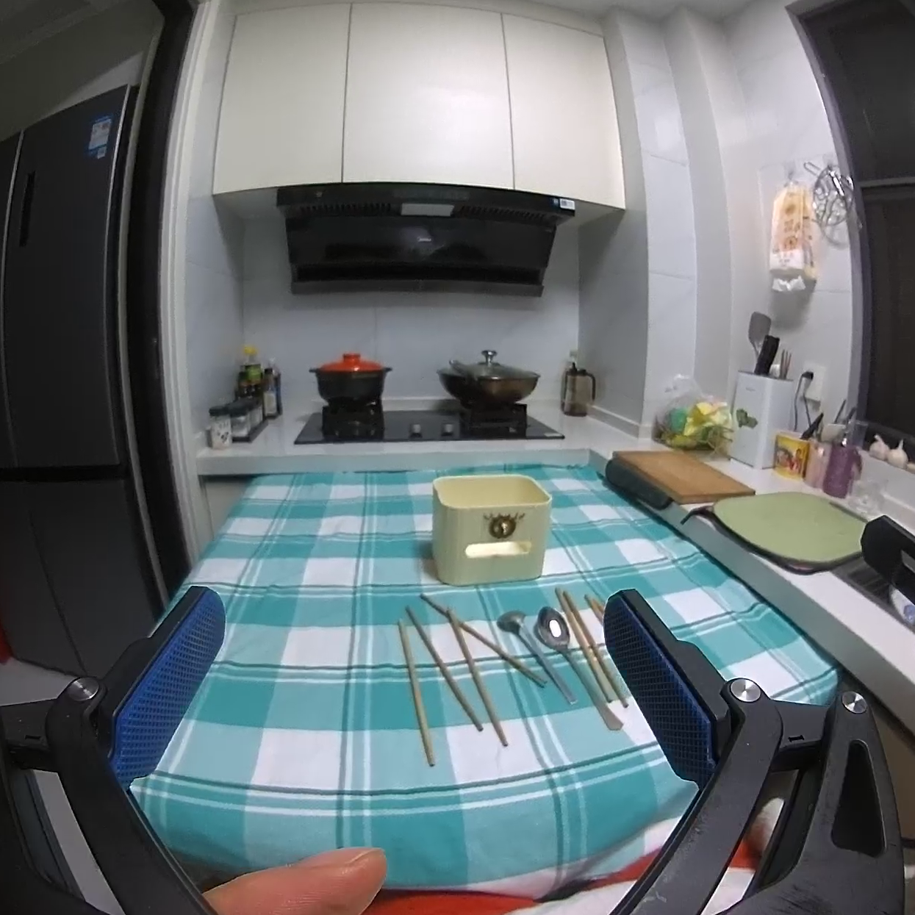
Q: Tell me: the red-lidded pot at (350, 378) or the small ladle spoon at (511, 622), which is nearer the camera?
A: The small ladle spoon
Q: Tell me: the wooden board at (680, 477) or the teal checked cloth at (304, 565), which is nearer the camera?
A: The teal checked cloth
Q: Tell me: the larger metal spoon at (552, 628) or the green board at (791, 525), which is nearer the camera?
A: The larger metal spoon
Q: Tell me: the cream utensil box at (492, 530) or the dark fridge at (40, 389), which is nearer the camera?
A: The cream utensil box
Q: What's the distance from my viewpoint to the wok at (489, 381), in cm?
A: ~124.8 centimeters
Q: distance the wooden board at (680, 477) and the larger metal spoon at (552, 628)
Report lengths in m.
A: ~0.538 meters
